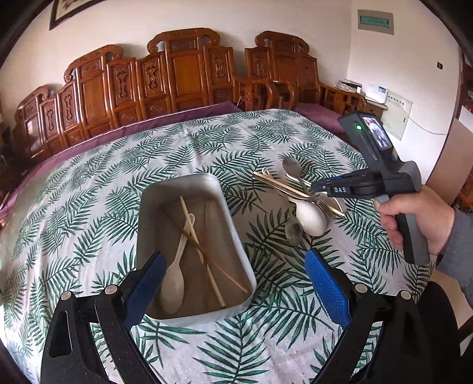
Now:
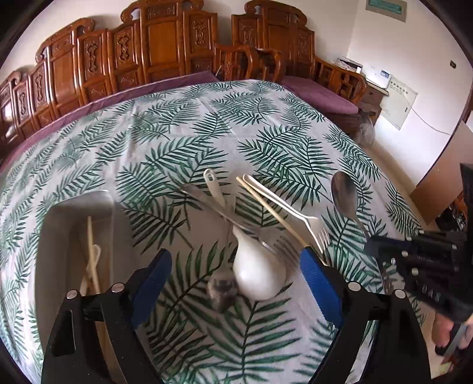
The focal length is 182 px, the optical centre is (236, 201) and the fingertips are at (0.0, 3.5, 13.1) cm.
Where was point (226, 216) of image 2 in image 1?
[286, 192]
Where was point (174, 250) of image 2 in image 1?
[254, 214]
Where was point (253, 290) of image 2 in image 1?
[312, 230]
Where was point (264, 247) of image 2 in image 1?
[314, 205]
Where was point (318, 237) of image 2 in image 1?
[340, 205]
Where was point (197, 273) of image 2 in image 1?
[272, 225]
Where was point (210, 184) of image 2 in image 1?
[268, 177]
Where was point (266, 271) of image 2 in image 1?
[318, 217]
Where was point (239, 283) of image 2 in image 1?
[303, 226]
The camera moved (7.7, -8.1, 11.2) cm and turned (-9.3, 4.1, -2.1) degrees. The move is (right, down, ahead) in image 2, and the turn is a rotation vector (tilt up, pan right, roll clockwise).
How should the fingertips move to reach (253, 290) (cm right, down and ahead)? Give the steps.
Same point in image 1: (312, 230)
Lens distortion: small
Corrected for the turn = (312, 230) rotated by (9.3, -4.1, 2.1) degrees = (296, 202)
Disparity in y = 202 - 290 = -88 px
Pixels from centre = 202 - 201 = 1 px
Depth = (focal length · move down - pixels from centre · move ahead) / disparity = (182 · (-8.1) - 1 · 11.2) / (-88) = (-1474.2 - 11.2) / (-88) = -1485.4 / (-88) = 16.9 cm
Right of the camera ≈ 1.7 cm
Down from the camera ≈ 9.1 cm
From the fingertips = (right, down, depth) - fingertips = (1.7, 9.1, 16.9) - (0.0, 3.5, 13.1) = (1.7, 5.6, 3.8) cm
Would the fingertips close on that exact spot? no
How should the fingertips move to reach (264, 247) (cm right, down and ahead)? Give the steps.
Same point in image 1: (314, 205)
Lens distortion: small
Corrected for the turn = (314, 205) rotated by (9.3, -4.1, 2.1) degrees = (300, 178)
Disparity in y = 178 - 247 = -69 px
Pixels from centre = 178 - 201 = -23 px
Depth = (focal length · move down - pixels from centre · move ahead) / disparity = (182 · (-8.1) - (-23) · 11.2) / (-69) = (-1474.2 - (-257.6)) / (-69) = -1216.6 / (-69) = 17.6 cm
Right of the camera ≈ 2.8 cm
Down from the camera ≈ 4.6 cm
From the fingertips = (right, down, depth) - fingertips = (2.8, 4.6, 17.6) - (0.0, 3.5, 13.1) = (2.8, 1.1, 4.5) cm
Would the fingertips close on that exact spot? no
